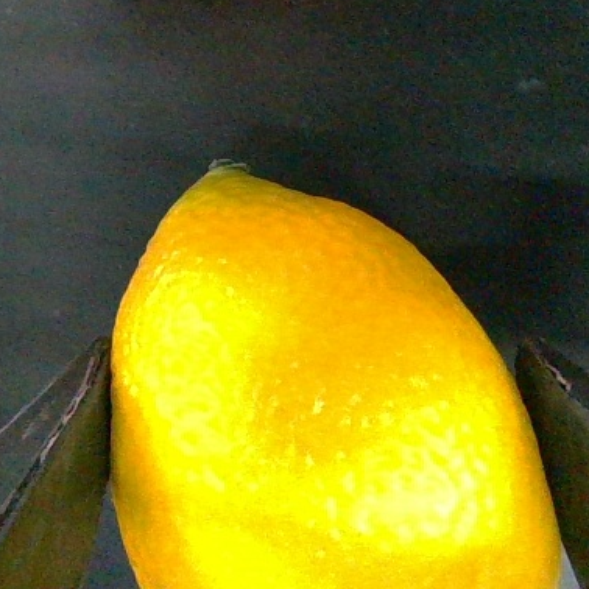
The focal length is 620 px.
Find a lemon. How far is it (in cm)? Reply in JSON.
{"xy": [328, 401], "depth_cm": 7.2}
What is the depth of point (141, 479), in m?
0.080
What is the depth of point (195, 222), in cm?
8.9
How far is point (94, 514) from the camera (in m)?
0.086
